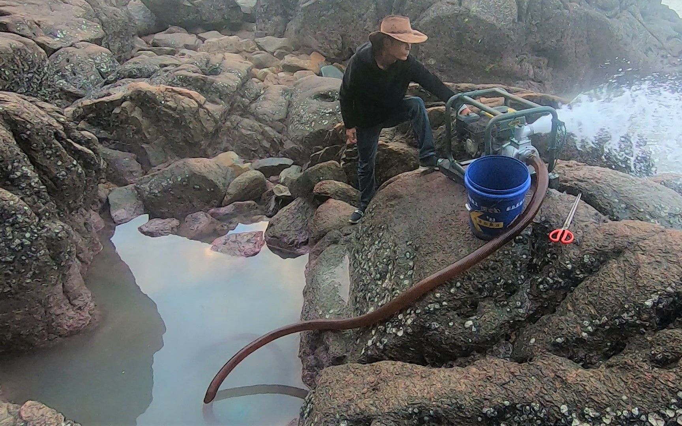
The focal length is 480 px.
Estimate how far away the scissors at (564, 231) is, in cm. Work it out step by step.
Edges: (581, 194), (548, 238)
True size parallel to the image plane ≈ 28.2 cm
Size in the image = sqrt((581 - 548)^2 + (238 - 194)^2) = 55 px
Depth = focal length * true size / size in the image = 480 * 28.2 / 55 = 246.1 cm
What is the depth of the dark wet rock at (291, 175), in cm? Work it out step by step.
Edges: (279, 183), (299, 165)
True size parallel to the image plane ≈ 34.5 cm
Size in the image = sqrt((299 - 279)^2 + (183 - 165)^2) = 27 px
Depth = focal length * true size / size in the image = 480 * 34.5 / 27 = 613.3 cm
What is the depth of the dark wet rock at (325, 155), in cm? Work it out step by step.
Edges: (309, 165), (345, 145)
True size parallel to the image plane ≈ 46.6 cm
Size in the image = sqrt((345 - 309)^2 + (165 - 145)^2) = 41 px
Depth = focal length * true size / size in the image = 480 * 46.6 / 41 = 545.6 cm
